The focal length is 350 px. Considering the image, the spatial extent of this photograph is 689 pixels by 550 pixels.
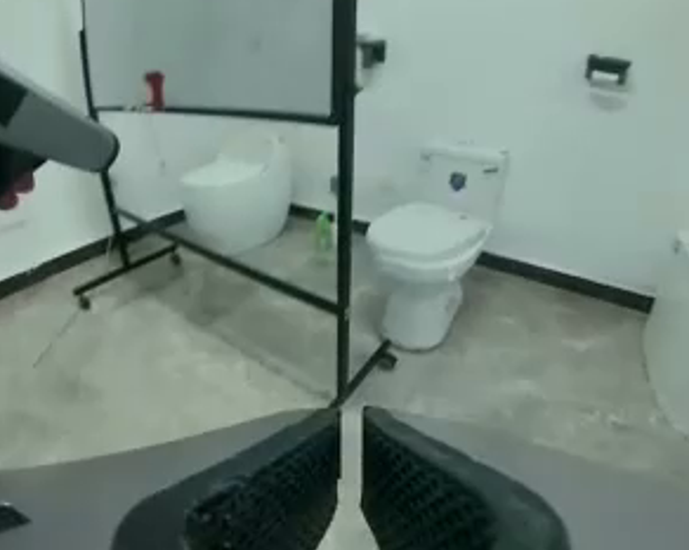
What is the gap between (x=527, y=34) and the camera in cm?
125.7

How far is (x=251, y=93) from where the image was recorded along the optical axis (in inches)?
28.21

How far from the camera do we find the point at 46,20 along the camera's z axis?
116.6cm

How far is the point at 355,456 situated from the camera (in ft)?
3.157

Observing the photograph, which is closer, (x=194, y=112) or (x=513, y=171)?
(x=194, y=112)

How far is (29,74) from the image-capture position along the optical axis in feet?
4.016

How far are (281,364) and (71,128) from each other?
3.929ft

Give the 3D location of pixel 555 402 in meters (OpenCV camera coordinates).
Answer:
(0.714, 0.449, 1.102)

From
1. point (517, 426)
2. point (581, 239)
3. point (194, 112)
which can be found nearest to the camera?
point (194, 112)

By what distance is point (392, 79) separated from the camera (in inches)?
66.21

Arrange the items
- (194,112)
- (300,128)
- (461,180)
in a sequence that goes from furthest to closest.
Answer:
(300,128), (461,180), (194,112)

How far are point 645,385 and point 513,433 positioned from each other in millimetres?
640

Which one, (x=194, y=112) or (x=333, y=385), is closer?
(x=194, y=112)

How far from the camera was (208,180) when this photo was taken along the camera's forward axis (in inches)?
67.24

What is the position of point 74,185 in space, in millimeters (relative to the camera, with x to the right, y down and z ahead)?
(-1471, -451, 1628)

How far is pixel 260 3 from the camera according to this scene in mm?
597

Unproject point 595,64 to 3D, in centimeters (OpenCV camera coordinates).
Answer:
(104.2, -83.6, 113.0)

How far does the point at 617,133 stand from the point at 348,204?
54.09 inches

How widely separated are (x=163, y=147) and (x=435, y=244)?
181.3 cm

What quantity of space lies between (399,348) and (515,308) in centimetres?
62.4

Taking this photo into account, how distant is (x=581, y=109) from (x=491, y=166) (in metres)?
0.571

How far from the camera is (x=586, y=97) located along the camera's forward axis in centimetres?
125.7

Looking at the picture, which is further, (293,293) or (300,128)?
(300,128)
